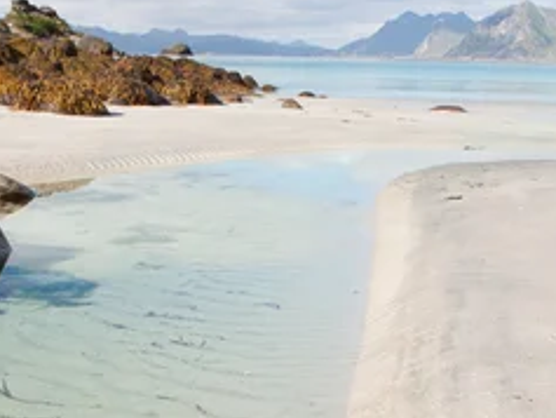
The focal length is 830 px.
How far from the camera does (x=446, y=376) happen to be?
4.66 m

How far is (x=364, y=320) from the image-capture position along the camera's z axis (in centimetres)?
612

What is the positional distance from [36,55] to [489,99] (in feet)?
59.2

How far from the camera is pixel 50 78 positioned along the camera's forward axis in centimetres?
2273

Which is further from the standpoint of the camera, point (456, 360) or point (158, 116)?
point (158, 116)

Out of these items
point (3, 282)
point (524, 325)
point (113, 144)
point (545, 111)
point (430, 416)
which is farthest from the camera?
point (545, 111)

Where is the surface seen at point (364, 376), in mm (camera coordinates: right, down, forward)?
(523, 1019, 4999)

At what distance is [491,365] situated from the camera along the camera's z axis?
187 inches

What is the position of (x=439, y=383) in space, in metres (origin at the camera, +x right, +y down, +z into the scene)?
(0.89, 0.97, 4.58)

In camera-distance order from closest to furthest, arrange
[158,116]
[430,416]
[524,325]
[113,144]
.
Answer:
1. [430,416]
2. [524,325]
3. [113,144]
4. [158,116]

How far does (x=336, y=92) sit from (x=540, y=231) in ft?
100

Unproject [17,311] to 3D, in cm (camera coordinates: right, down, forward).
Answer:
(-195, 76, 607)

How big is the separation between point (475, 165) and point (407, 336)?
348 inches

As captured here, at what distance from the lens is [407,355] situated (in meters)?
5.14

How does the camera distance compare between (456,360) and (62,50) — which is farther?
(62,50)

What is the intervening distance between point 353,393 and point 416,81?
181 ft

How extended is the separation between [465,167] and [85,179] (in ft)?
19.6

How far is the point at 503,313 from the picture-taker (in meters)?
5.65

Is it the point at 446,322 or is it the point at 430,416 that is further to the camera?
the point at 446,322

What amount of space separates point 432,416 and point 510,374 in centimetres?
64

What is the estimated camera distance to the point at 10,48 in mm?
28385

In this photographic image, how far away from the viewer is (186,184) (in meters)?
12.0

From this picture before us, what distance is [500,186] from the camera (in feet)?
37.2
